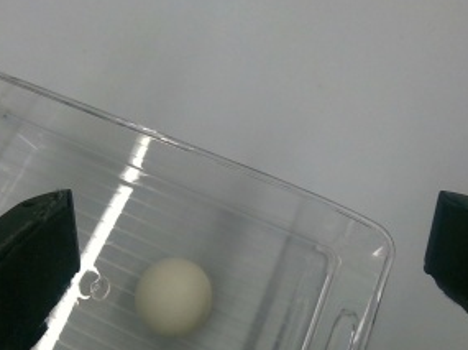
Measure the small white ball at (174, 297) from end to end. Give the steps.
Actual span ≈ 4.1 cm
Edge pixels: (174, 258), (174, 336)
Span in pixels = 336 − 258 = 78 px
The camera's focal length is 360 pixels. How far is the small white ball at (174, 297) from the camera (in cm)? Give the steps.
Distance = focal length × actual span / span in pixels = 360 × 4.1 / 78 = 18.9 cm
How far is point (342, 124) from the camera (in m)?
0.246
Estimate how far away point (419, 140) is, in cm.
24.2
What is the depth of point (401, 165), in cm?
23.8
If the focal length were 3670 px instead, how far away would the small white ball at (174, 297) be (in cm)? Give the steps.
Distance = focal length × actual span / span in pixels = 3670 × 4.1 / 78 = 192.9 cm
